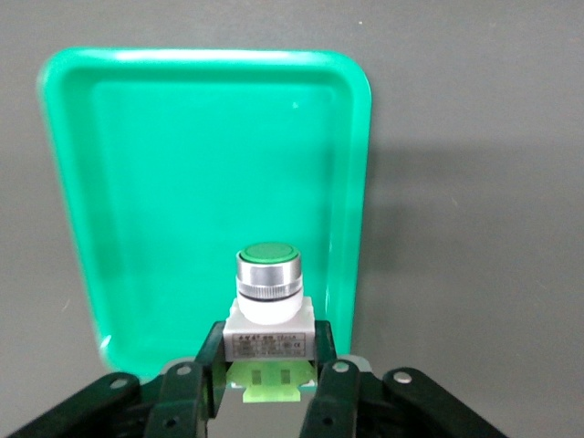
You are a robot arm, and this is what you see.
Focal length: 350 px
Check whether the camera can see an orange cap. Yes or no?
No.
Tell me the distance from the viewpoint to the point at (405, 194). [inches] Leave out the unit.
13.0
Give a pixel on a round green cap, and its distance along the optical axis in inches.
(269, 254), 5.7 in
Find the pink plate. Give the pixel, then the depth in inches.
Not in frame.
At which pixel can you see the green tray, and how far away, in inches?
(182, 182), 13.2 in
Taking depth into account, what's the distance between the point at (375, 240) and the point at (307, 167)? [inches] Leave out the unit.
3.9
